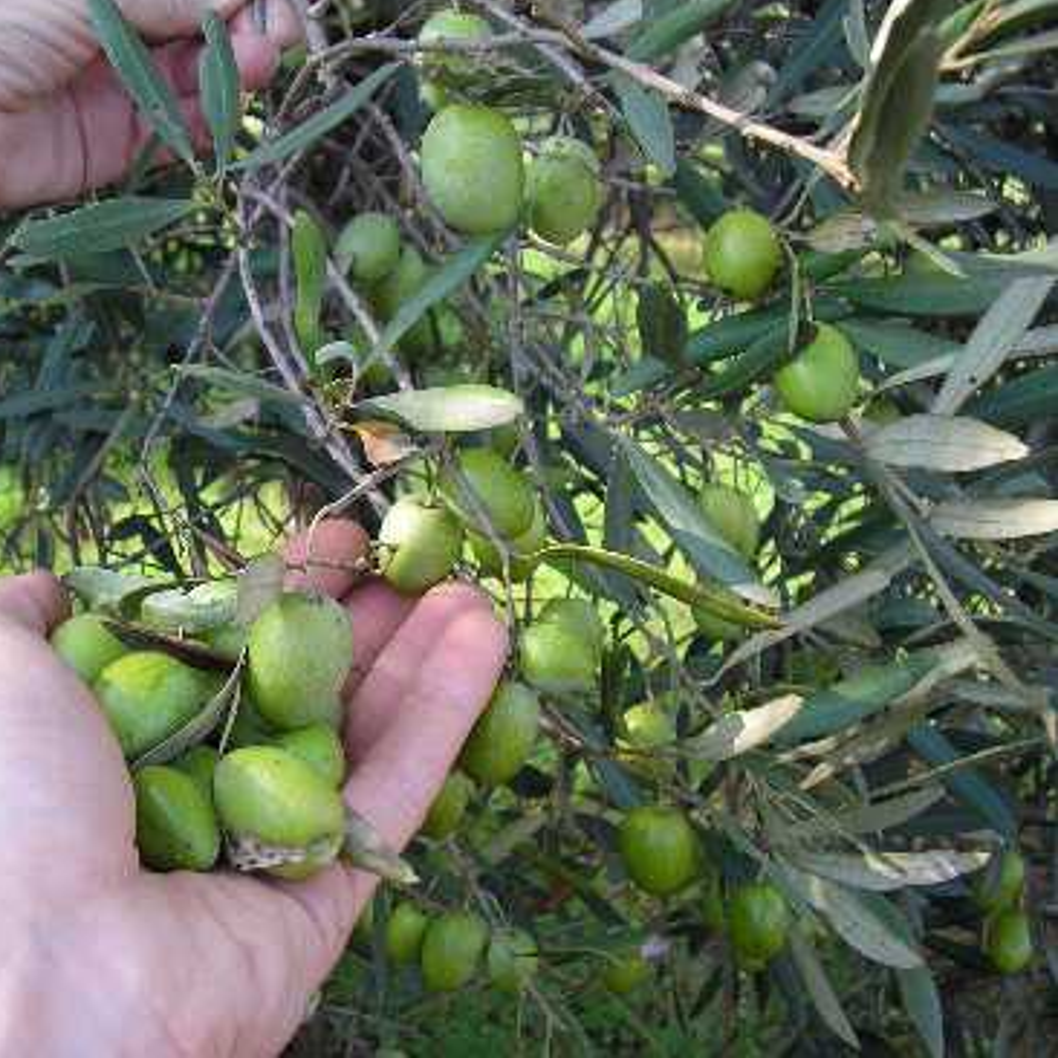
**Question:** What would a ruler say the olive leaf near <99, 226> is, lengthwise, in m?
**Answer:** 0.043 metres

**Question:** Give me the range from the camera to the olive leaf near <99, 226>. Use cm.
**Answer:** 61.7 centimetres

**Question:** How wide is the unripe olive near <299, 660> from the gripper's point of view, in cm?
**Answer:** 2.1 centimetres

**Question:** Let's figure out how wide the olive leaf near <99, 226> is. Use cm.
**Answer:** 1.1 centimetres

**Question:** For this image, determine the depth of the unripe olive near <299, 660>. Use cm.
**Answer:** 57.1 centimetres

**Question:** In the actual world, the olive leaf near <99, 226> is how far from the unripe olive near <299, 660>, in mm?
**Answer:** 118 millimetres

